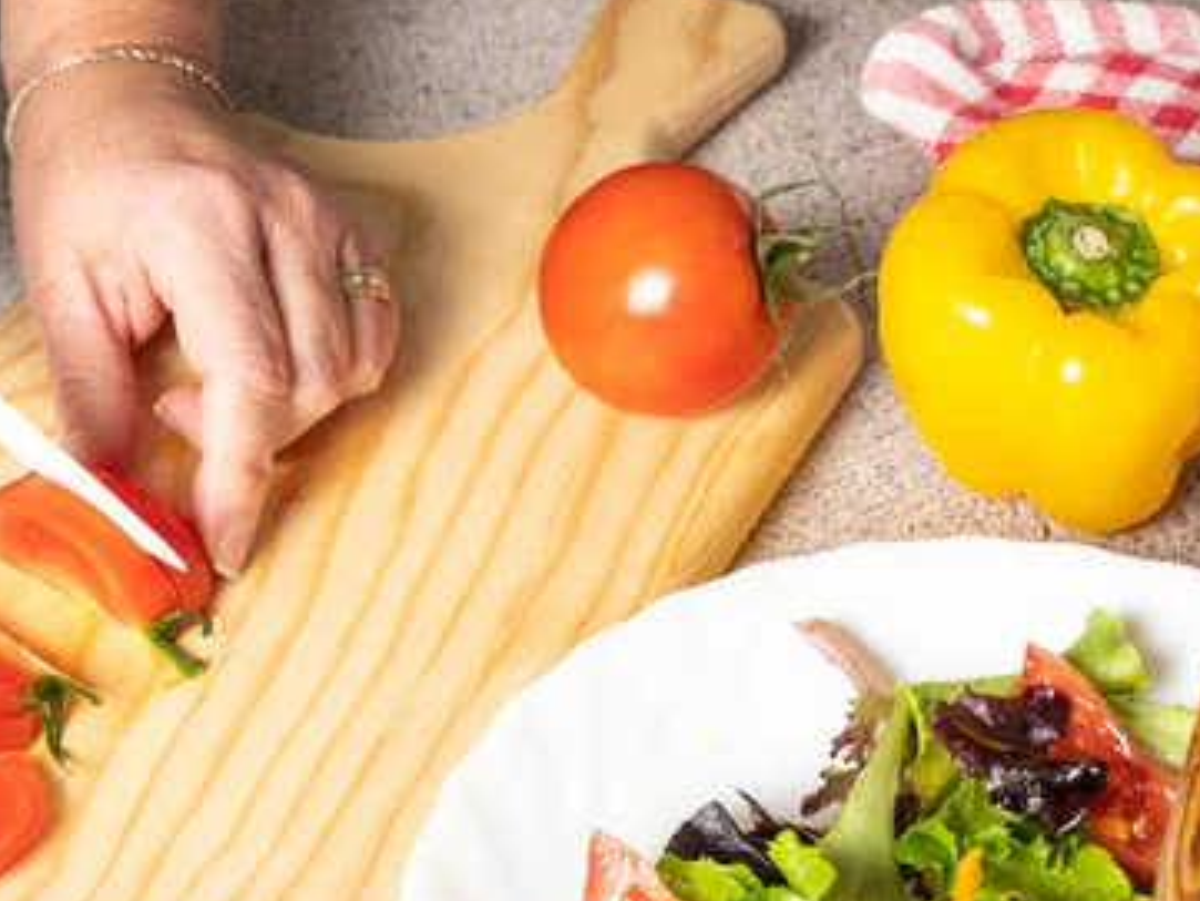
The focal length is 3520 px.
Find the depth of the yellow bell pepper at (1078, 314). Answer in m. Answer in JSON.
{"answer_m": 0.927}

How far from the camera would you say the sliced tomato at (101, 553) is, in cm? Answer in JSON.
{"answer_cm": 91.2}

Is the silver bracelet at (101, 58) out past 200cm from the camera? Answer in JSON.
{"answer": false}

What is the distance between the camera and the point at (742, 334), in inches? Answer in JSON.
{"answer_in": 37.2}

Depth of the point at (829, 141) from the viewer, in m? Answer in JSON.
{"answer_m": 1.073}

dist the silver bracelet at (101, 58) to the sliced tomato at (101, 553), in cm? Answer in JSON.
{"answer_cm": 17.0}

